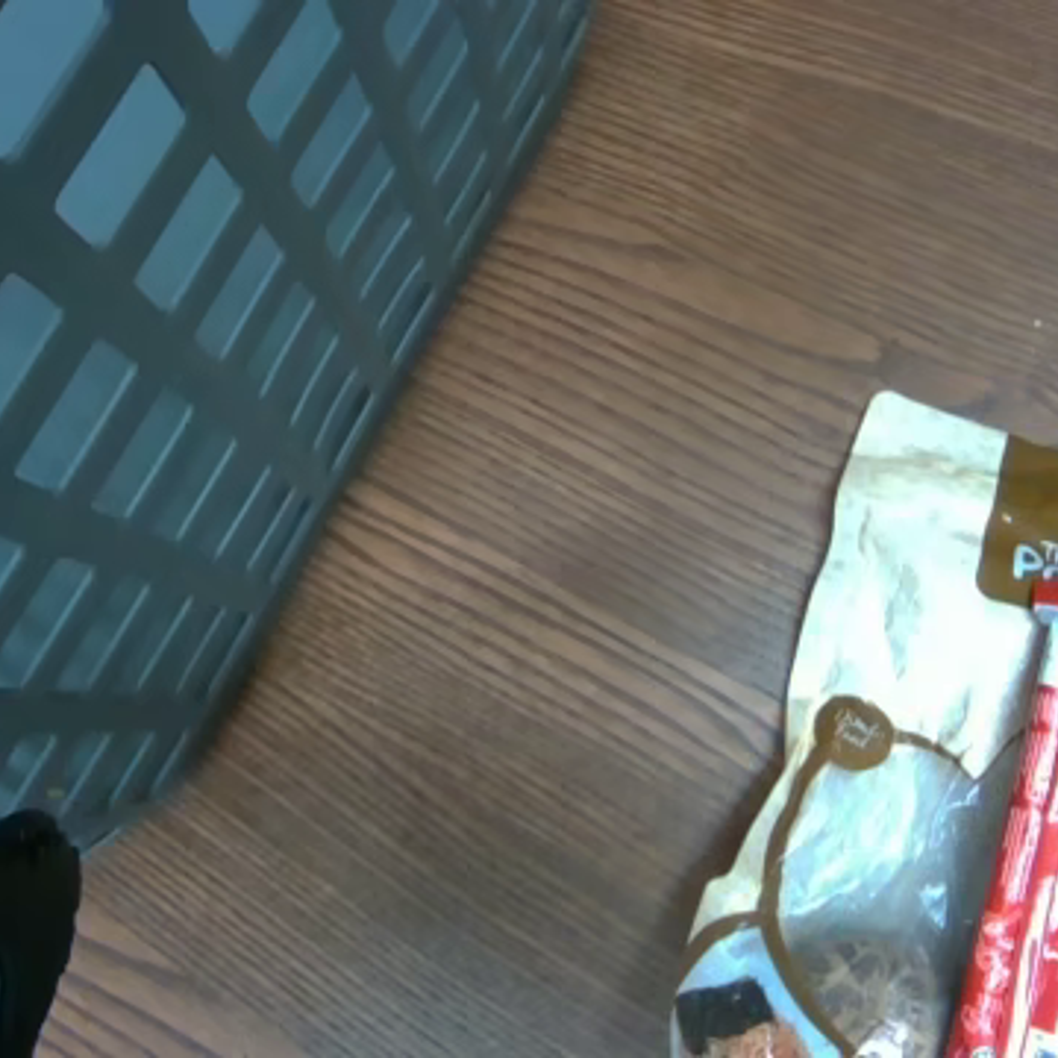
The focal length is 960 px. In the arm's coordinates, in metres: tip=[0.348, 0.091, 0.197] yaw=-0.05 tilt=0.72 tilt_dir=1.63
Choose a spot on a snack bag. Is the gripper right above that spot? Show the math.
Snack bag: pixel (977, 512)
Spot straight below the gripper: (624, 811)
Error right in the image ≈ 0.109 m
Error up in the image ≈ 0.091 m
Image right, in the arm's axes = (cos(yaw), sin(yaw)) = (cos(-0.05), sin(-0.05)) = (0.999, -0.050)
Image up, in the arm's axes = (-sin(yaw), cos(yaw)) = (0.050, 0.999)
Move = error right × image right + error up × image up = 0.109 × (0.999, -0.050) + 0.091 × (0.050, 0.999) = (0.113, 0.085) m
New position = tip + move = (0.348, 0.091) + (0.113, 0.085) = (0.461, 0.176) m
Length of the move = √(0.113² + 0.085²) = 0.141 m
Lined up (within 0.02 m)? 0.141 ≥ 0.02, so no
